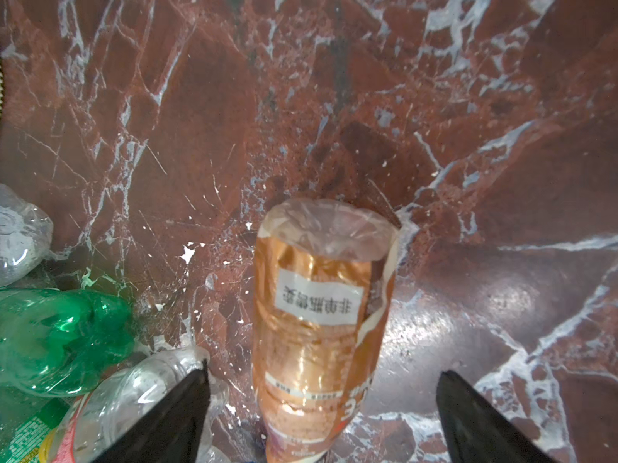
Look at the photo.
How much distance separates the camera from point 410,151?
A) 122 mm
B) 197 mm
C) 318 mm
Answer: A
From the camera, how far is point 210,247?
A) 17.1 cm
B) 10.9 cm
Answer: A
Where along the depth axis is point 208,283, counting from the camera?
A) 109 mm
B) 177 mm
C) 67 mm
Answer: B
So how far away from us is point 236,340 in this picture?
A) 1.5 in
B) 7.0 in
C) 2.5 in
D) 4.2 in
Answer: B
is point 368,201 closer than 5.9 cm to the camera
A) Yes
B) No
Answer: B
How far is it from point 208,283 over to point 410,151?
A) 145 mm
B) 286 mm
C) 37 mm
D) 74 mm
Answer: A
